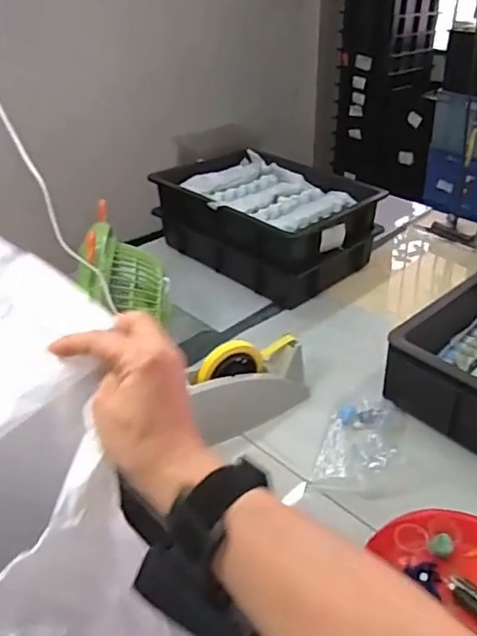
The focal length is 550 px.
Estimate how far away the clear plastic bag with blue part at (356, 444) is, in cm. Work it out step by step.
Endpoints: (356, 399), (356, 491)
Physical size ≈ 13.2 cm
Apparent size = 491 − 399 = 92 px
Depth = focal length × physical size / apparent size = 550 × 13.2 / 92 = 78.9 cm
